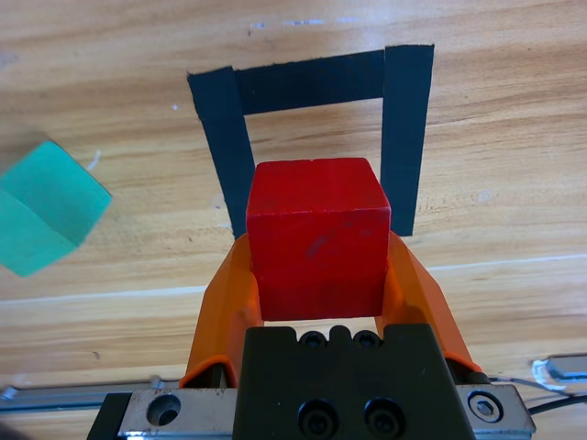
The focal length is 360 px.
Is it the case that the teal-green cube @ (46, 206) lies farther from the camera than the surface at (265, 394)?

yes

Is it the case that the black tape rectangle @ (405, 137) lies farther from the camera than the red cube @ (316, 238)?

yes

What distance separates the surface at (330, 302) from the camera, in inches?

It's about 4.6in away.

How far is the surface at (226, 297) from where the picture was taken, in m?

Approximately 0.102m.

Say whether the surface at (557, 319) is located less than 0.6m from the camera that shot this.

yes

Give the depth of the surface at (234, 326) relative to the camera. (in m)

0.094m or so.

